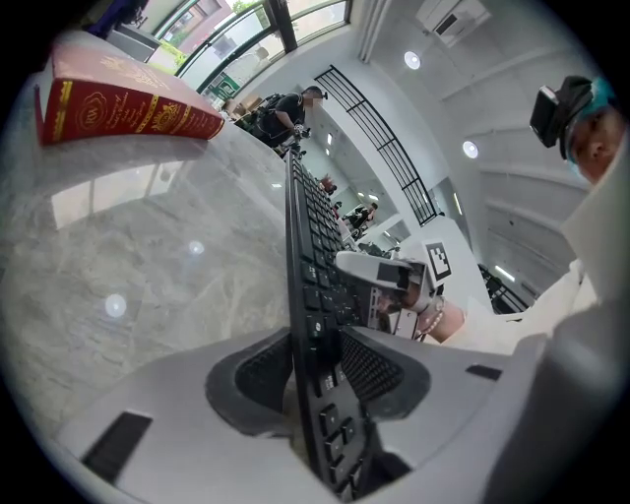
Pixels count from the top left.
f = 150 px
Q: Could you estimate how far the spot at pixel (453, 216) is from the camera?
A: Approximately 17.3 feet
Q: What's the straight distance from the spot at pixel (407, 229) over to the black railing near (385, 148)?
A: Approximately 9.9 feet
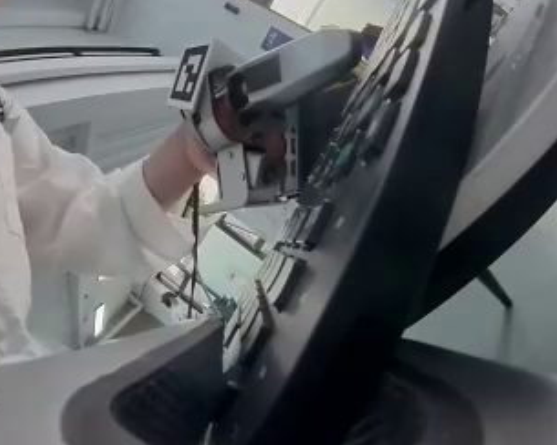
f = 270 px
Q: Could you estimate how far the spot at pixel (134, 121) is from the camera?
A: Approximately 9.2 feet
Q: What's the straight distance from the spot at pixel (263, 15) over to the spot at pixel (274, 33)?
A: Approximately 1.0 feet
